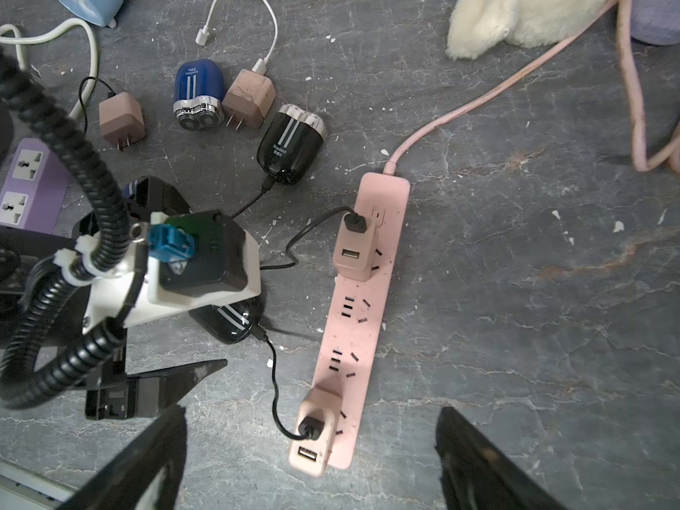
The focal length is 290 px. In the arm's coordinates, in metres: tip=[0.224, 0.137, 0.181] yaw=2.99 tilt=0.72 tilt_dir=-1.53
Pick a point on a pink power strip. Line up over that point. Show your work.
Pink power strip: at (360, 298)
Spot straight below the gripper: (345, 365)
Error right in the picture ~ 0.014 m
Error up in the picture ~ 0.051 m
Picture right, in the arm's axes = (cos(yaw), sin(yaw)) = (cos(2.99), sin(2.99)) = (-0.989, 0.151)
Picture up, in the arm's axes = (-sin(yaw), cos(yaw)) = (-0.151, -0.989)
Move = error right * picture right + error up * picture up = 0.014 * (-0.989, 0.151) + 0.051 * (-0.151, -0.989) = (-0.022, -0.048) m
Goal = tip + move = (0.224, 0.137) + (-0.022, -0.048) = (0.202, 0.089) m
Distance to move = sqrt((-0.022)**2 + (-0.048)**2) = 0.053 m
Lined up already (within 0.02 m)? 0.053 >= 0.02, so no
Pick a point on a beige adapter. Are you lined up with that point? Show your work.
Beige adapter: at (309, 454)
Spot straight below the gripper: (345, 365)
Error right in the picture ~ -0.021 m
Error up in the picture ~ -0.048 m
Picture right, in the arm's axes = (cos(yaw), sin(yaw)) = (cos(2.99), sin(2.99)) = (-0.989, 0.151)
Picture up, in the arm's axes = (-sin(yaw), cos(yaw)) = (-0.151, -0.989)
Move = error right * picture right + error up * picture up = -0.021 * (-0.989, 0.151) + (-0.048) * (-0.151, -0.989) = (0.028, 0.044) m
Goal = tip + move = (0.224, 0.137) + (0.028, 0.044) = (0.252, 0.181) m
Distance to move = sqrt(0.028**2 + 0.044**2) = 0.052 m
Lined up (within 0.02 m)? 0.052 >= 0.02, so no
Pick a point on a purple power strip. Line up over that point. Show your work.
Purple power strip: at (31, 199)
Spot straight below the gripper: (345, 365)
Error right in the picture ~ -0.342 m
Error up in the picture ~ 0.154 m
Picture right, in the arm's axes = (cos(yaw), sin(yaw)) = (cos(2.99), sin(2.99)) = (-0.989, 0.151)
Picture up, in the arm's axes = (-sin(yaw), cos(yaw)) = (-0.151, -0.989)
Move = error right * picture right + error up * picture up = -0.342 * (-0.989, 0.151) + 0.154 * (-0.151, -0.989) = (0.315, -0.204) m
Goal = tip + move = (0.224, 0.137) + (0.315, -0.204) = (0.539, -0.067) m
Distance to move = sqrt(0.315**2 + (-0.204)**2) = 0.375 m
Lined up already (within 0.02 m)? 0.375 >= 0.02, so no
